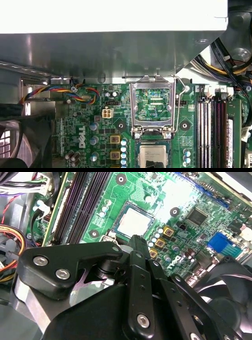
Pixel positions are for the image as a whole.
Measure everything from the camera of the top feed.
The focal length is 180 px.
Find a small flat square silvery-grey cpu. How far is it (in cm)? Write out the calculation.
Position in the image: (151, 156)
Endpoints: (138, 159), (166, 157)
Span in pixels = √((166 - 138)² + (159 - 157)²) = 28 px
Real span ≈ 3.2 cm
Distance from the camera = focal length · real span / span in pixels = 180 · 3.2 / 28 = 20.6 cm
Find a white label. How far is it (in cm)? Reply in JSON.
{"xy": [230, 144], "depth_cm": 18.9}
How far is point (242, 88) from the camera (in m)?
0.194
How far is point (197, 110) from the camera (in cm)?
21.0
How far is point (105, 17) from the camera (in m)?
0.071
